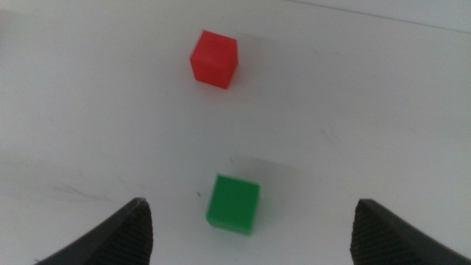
Q: distance left right from fingers to the green cube seen at (233, 203) in millimetres? Roughly is fine.
A: left 10
Q: Do I correct left or right to get aligned with the red cube seen at (214, 58)?
A: left
Q: Tool tip moves 700 millimetres along its heading. Still short of the red cube seen at (214, 58) afterwards? Yes or no?
A: No
Q: What's the depth to the green cube seen at (233, 203) in millimetres? Roughly is fine. Number only.
A: 368
